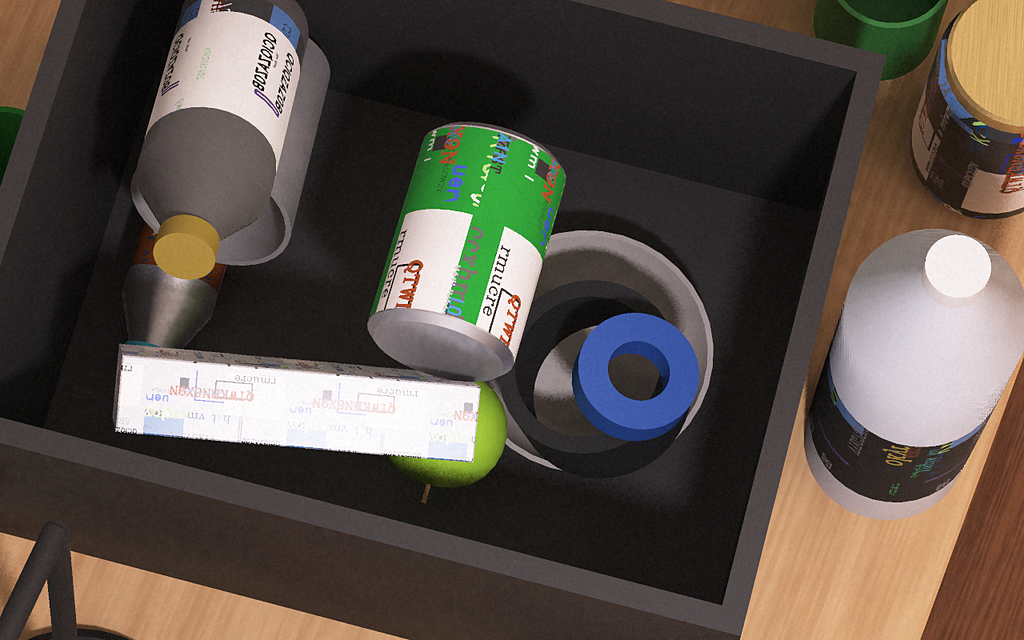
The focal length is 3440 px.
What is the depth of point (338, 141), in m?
1.90
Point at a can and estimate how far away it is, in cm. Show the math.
Position in the image: (467, 252)
Endpoints: (431, 375), (502, 127)
Size in the image = sqrt((502 - 431)**2 + (375 - 127)**2) = 258 px
True size ~ 12.7 cm
Distance = focal length * true size / size in the image = 3440 * 12.7 / 258 = 169.3 cm
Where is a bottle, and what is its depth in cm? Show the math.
Position in the image: (914, 372)
Endpoints: (830, 347), (997, 402)
Size in the image = sqrt((997 - 830)**2 + (402 - 347)**2) = 176 px
True size ~ 8.6 cm
Distance = focal length * true size / size in the image = 3440 * 8.6 / 176 = 168.1 cm
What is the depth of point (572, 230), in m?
1.89
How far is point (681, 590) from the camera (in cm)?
183.1
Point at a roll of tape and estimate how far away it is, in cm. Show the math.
Position in the image: (648, 344)
Endpoints: (601, 429), (669, 323)
Size in the image = sqrt((669 - 601)**2 + (429 - 323)**2) = 126 px
True size ~ 6.6 cm
Distance = focal length * true size / size in the image = 3440 * 6.6 / 126 = 180.2 cm
